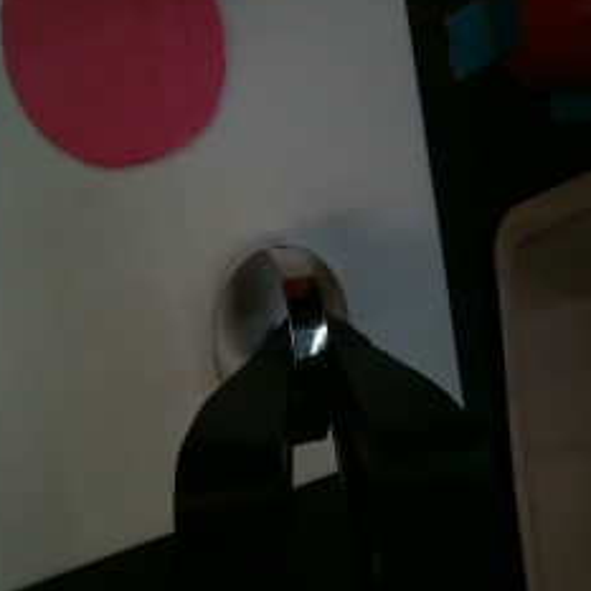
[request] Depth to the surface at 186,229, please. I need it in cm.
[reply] 19.3 cm.
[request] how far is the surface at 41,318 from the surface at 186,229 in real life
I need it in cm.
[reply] 7.7 cm.
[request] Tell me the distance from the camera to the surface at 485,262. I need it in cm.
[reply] 21.0 cm.
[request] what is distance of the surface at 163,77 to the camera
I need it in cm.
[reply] 18.4 cm.
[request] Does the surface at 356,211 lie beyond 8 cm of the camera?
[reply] Yep.
